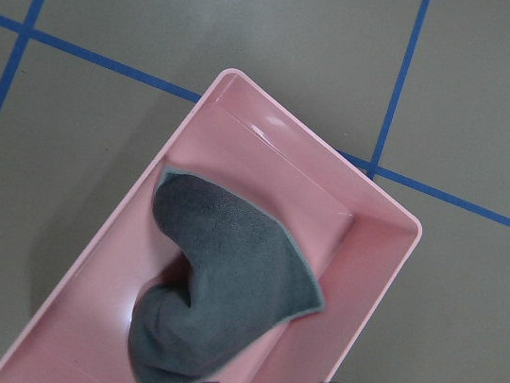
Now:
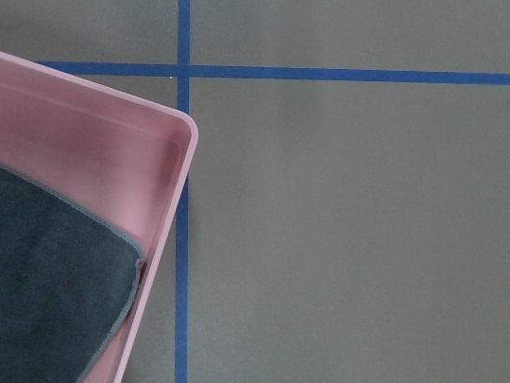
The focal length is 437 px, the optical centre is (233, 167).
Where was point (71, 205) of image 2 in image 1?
[278, 237]
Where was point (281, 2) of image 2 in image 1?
[444, 142]
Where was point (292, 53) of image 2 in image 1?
[440, 178]
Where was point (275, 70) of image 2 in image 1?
[427, 186]
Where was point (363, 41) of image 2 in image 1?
[483, 184]
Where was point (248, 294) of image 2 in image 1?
[366, 333]
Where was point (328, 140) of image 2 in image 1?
[444, 243]
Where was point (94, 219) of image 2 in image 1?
[290, 251]
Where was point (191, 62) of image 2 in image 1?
[379, 164]
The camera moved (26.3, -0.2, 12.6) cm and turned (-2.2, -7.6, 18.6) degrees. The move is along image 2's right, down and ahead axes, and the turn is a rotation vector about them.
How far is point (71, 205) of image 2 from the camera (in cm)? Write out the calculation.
Match in image 1: (278, 237)
Lens distortion: small
Without the rotation = (278, 237) rotated by (2.2, 7.6, -18.6) degrees = (354, 194)
Parallax in x = 354 - 71 = 283 px
Pixels from centre = 354 - 233 = 121 px
Depth = (focal length * move right - pixels from centre * move ahead) / parallax = (437 * 26.3 - 121 * 12.6) / 283 = (11493.1 - 1524.6) / 283 = 9968.5 / 283 = 35.2 cm
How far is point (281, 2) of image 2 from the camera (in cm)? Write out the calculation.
Match in image 1: (444, 142)
Lens distortion: small
Without the rotation = (444, 142) rotated by (2.2, 7.6, -18.6) degrees = (497, 41)
Parallax in x = 497 - 281 = 216 px
Pixels from centre = 497 - 233 = 264 px
Depth = (focal length * move right - pixels from centre * move ahead) / parallax = (437 * 26.3 - 264 * 12.6) / 216 = (11493.1 - 3326.4) / 216 = 8166.7 / 216 = 37.8 cm
